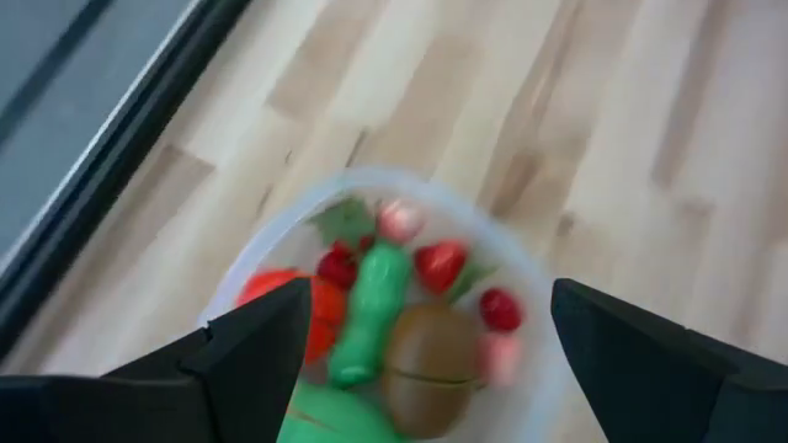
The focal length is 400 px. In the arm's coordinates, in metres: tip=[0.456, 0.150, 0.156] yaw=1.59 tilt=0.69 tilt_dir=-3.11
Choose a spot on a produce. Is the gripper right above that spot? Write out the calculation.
Produce: pixel (388, 321)
Going straight down, the gripper lands at: (421, 327)
Gap right in the image ~ -0.017 m
Gap up in the image ~ 0.003 m
Image right, in the arm's axes = (cos(yaw), sin(yaw)) = (cos(1.59), sin(1.59)) = (-0.019, 1.000)
Image up, in the arm's axes = (-sin(yaw), cos(yaw)) = (-1.000, -0.019)
Move = gap right * image right + gap up * image up = -0.017 * (-0.019, 1.000) + 0.003 * (-1.000, -0.019) = (-0.003, -0.017) m
New position = tip + move = (0.456, 0.150) + (-0.003, -0.017) = (0.453, 0.133) m
Distance to move = sqrt((-0.003)**2 + (-0.017)**2) = 0.017 m
Lined up (within 0.02 m)? 0.017 < 0.02, so yes
